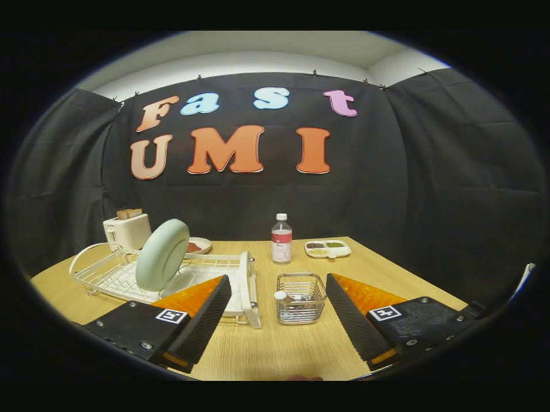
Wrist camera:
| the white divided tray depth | 627 millimeters |
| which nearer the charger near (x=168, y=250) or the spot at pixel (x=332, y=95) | not visible |
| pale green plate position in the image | (x=163, y=254) |
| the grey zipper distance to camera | no grey zipper in this image |
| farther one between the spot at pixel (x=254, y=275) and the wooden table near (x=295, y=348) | the spot at pixel (x=254, y=275) |
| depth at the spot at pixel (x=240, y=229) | 822 millimeters |
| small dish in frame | yes |
